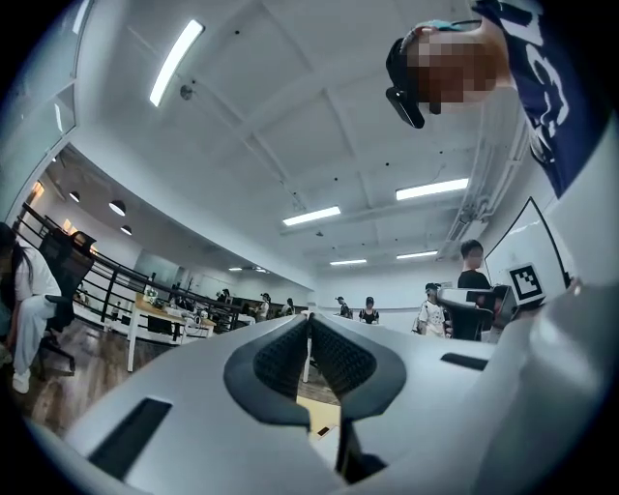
From the camera, how far is the surface at [398, 280]? Round it.
Answer: 4.7 metres
From the camera, how far is the surface at [211, 123]? Round it.
Answer: 2.0 metres
From the camera, how far is the surface at [308, 251]? Round it.
Answer: 5.7 metres
From the camera, how far is the surface at [357, 238]? Round it.
Answer: 4.5 metres
From the camera, how far is the surface at [328, 298]? Round it.
Answer: 5.5 metres
From the camera, how far is the surface at [316, 247]? Round it.
Answer: 5.3 metres
What's the distance from my viewpoint to the surface at [425, 187]? Round it.
Answer: 1.8 metres
What's the 3D distance the surface at [425, 187] to the surface at [357, 238]? Round it.
Answer: 2.8 metres
